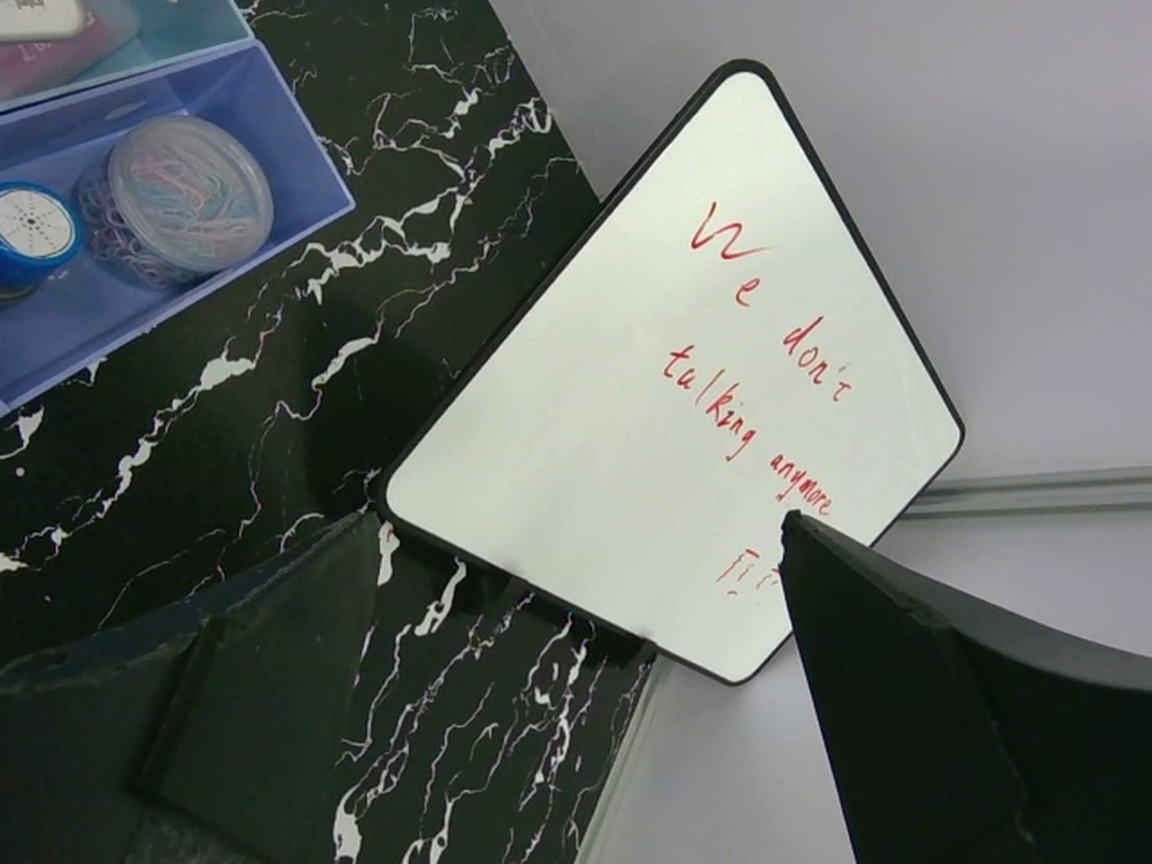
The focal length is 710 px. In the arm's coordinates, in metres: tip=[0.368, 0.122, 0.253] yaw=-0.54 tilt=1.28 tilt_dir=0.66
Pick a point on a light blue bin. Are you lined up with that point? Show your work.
Light blue bin: pixel (85, 314)
Going straight down, the gripper lands at: (150, 570)
Gap right in the image ≈ -0.041 m
Gap up in the image ≈ 0.100 m
Image right, in the arm's axes = (cos(yaw), sin(yaw)) = (cos(-0.54), sin(-0.54)) = (0.858, -0.514)
Image up, in the arm's axes = (-sin(yaw), cos(yaw)) = (0.514, 0.858)
Move = gap right · image right + gap up · image up = -0.041 · (0.858, -0.514) + 0.100 · (0.514, 0.858) = (0.016, 0.107) m
New position = tip + move = (0.368, 0.122) + (0.016, 0.107) = (0.384, 0.229) m
Distance to move = √(0.016² + 0.107²) = 0.108 m
Lined up (within 0.02 m)? 0.108 ≥ 0.02, so no
